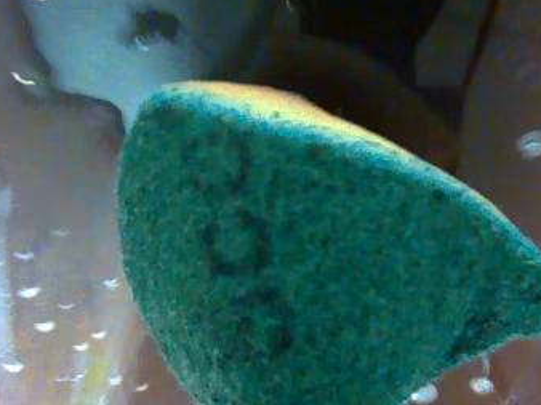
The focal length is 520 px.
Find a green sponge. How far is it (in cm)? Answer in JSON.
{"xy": [330, 271], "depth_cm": 6.4}
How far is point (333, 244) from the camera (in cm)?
6.4
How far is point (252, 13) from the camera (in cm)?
9.9
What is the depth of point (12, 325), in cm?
13.9
